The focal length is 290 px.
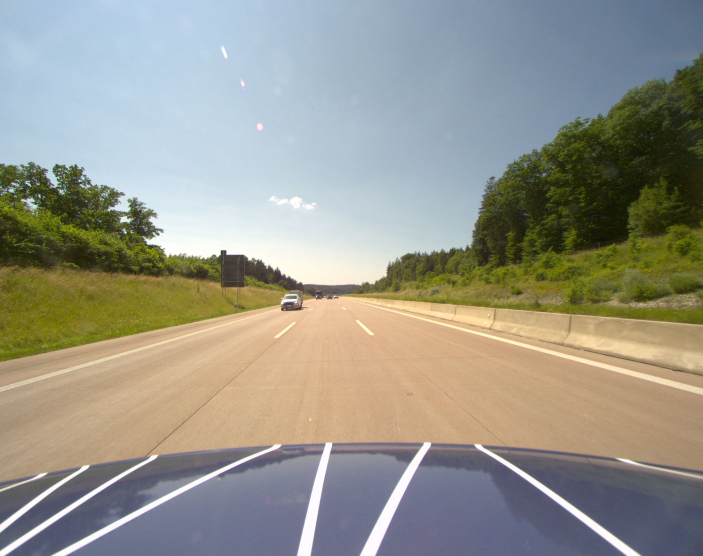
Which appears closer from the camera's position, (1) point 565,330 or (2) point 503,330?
(1) point 565,330

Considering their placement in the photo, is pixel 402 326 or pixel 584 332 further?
pixel 402 326

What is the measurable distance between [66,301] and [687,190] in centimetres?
8221

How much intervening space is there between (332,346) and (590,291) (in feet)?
126

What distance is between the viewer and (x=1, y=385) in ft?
17.3

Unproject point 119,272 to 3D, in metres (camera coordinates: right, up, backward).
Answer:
(-20.26, 0.48, -23.72)

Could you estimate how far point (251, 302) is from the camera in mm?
43451

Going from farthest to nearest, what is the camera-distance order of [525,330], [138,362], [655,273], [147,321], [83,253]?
[655,273] > [83,253] > [147,321] > [525,330] > [138,362]

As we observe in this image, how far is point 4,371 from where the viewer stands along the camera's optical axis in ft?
20.7

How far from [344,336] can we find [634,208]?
212ft

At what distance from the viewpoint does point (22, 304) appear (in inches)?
485

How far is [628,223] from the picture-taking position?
195 ft

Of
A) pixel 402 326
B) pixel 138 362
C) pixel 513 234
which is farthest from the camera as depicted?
pixel 513 234

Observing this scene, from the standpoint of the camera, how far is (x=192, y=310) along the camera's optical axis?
25.6m

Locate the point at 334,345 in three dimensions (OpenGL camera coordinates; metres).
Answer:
(-0.61, -2.17, -9.09)

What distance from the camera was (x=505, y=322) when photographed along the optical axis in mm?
10854

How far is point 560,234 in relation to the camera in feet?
225

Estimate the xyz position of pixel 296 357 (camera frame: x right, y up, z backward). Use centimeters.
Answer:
(-153, -214, -756)

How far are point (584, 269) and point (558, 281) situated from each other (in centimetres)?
355

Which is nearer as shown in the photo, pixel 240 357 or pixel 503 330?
pixel 240 357

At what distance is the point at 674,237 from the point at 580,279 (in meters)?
10.2

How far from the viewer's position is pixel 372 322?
624 inches

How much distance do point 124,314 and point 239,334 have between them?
33.8ft
